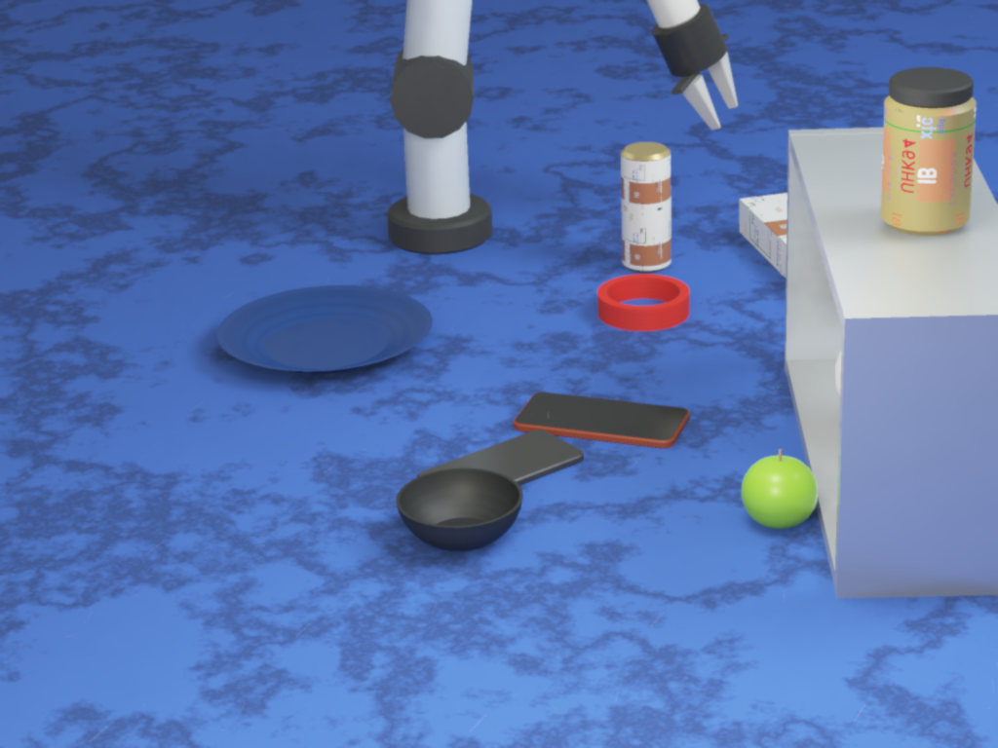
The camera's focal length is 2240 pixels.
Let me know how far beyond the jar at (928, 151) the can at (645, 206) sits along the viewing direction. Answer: Approximately 0.59 meters
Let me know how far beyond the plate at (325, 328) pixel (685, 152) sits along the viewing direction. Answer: Approximately 0.47 meters
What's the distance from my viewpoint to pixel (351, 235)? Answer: Approximately 2.56 meters
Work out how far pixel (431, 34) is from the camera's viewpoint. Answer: Approximately 2.41 meters
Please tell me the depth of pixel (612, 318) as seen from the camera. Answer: Approximately 2.29 meters
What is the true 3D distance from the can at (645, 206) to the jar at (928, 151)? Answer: Approximately 0.62 meters
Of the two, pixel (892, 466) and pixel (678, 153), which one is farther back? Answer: Pixel (678, 153)
